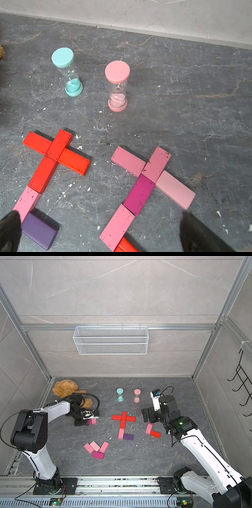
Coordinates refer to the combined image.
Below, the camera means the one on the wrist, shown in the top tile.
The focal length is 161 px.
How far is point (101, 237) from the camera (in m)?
0.259
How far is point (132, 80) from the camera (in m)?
0.395
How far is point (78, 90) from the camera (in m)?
0.387
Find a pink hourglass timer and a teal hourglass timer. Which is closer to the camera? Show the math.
Pink hourglass timer: pixel (117, 85), depth ~ 29.1 cm
Teal hourglass timer: pixel (68, 73), depth ~ 33.8 cm
Comparison: 29.1 < 33.8
Answer: pink hourglass timer
